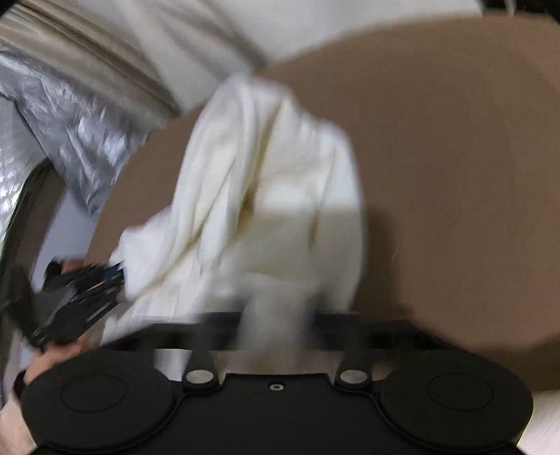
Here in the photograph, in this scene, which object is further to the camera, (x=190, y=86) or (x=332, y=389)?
(x=190, y=86)

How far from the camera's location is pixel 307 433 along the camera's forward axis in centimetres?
4.1

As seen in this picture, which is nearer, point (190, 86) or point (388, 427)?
point (388, 427)

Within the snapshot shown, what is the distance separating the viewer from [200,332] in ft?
0.266

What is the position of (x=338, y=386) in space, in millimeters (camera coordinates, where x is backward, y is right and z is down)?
(-56, 15, 33)

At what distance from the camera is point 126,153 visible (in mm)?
868

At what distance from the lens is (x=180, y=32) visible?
453mm

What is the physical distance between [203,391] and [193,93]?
77.4cm

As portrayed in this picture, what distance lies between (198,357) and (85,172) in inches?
41.16

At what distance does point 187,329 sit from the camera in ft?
0.268

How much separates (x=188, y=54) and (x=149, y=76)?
0.407m

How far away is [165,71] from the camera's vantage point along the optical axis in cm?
57.4

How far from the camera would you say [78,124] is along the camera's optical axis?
70.1 cm

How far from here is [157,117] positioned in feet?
2.827

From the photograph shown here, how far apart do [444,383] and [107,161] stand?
1106 millimetres

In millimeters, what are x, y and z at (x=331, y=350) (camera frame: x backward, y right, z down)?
(-72, 16, 30)

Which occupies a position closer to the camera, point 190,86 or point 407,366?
point 407,366

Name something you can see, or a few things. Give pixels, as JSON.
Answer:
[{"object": "worktop", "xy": [455, 157]}]
